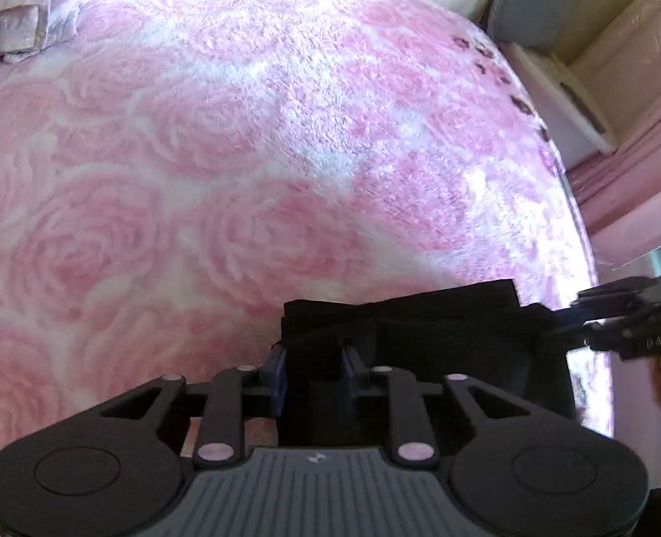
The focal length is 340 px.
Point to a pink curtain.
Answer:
[620, 161]

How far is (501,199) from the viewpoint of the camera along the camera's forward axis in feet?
1.154

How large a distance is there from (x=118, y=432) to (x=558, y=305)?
1.327ft

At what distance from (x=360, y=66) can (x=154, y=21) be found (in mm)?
270

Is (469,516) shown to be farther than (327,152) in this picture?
No

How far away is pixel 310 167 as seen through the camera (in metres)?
0.280

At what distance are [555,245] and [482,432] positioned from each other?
39.1 cm

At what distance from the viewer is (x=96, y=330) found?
186mm

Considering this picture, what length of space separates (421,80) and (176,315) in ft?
1.326

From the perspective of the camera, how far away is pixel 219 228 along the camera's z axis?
23.6 centimetres

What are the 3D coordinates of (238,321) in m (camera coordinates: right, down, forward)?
(-0.061, 0.035, 0.219)

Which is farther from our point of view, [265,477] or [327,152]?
[327,152]

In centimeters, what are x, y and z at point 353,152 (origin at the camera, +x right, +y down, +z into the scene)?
(2.1, -10.7, 30.2)

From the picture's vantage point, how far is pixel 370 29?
1.370 feet

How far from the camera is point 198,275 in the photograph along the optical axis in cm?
22.0

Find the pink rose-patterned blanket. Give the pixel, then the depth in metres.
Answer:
(231, 184), 0.252 metres

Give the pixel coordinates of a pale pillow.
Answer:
(6, 19)

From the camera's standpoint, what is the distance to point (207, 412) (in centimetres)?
7.5

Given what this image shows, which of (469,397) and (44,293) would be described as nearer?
(469,397)

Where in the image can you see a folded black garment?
[438, 340]

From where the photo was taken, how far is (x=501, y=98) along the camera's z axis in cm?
46.3
